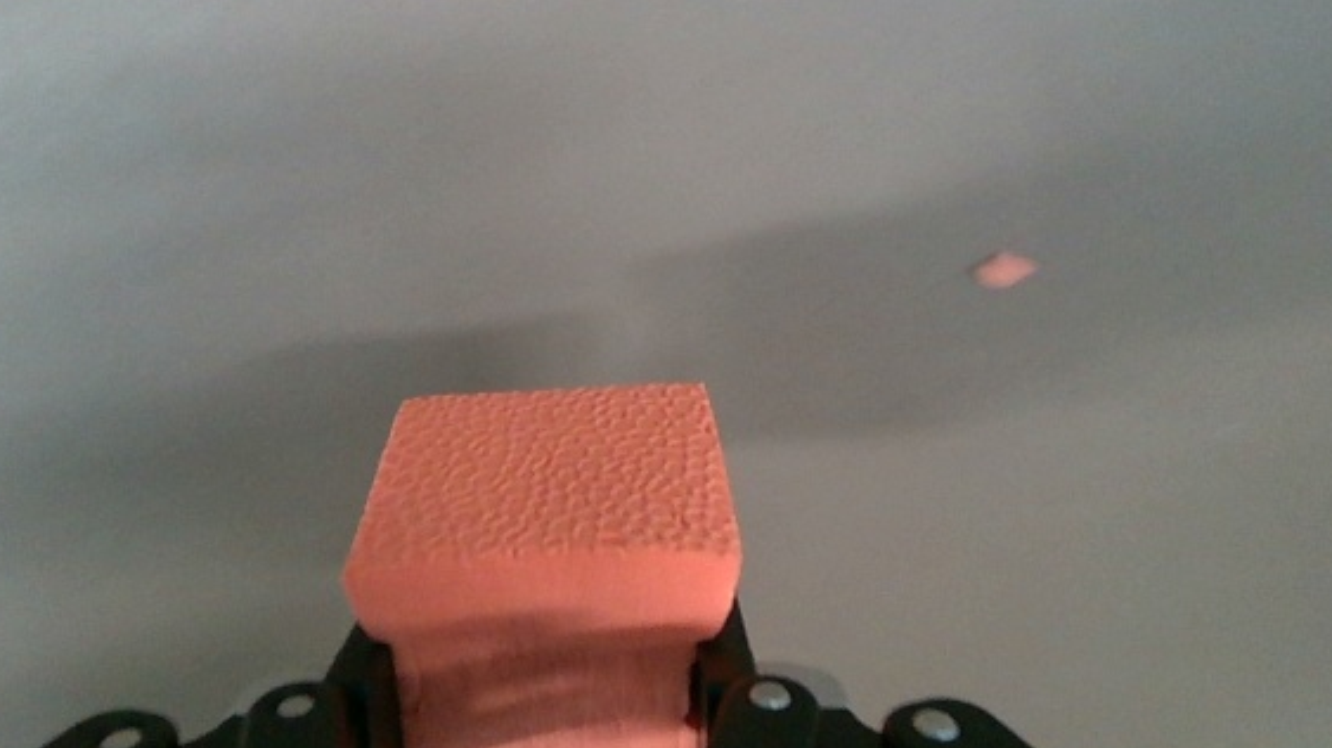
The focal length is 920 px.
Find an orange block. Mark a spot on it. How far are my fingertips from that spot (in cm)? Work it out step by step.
Where the fingertips would meet: pixel (556, 614), depth ≈ 16.4 cm
Orange block: pixel (545, 562), depth ≈ 13.0 cm
Ahead = object depth − fingertip depth = 13.0 − 16.4 = -3.4 cm
Right of the fingertips ≈ 0.1 cm
Down from the fingertips ≈ -2.0 cm
Total distance = √(ahead² + right² + down²) = √((-3.4)² + 0.1² + (-2.0)²) = 3.9 cm
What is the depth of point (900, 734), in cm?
10.6
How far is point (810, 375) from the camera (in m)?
0.280
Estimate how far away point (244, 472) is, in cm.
29.0
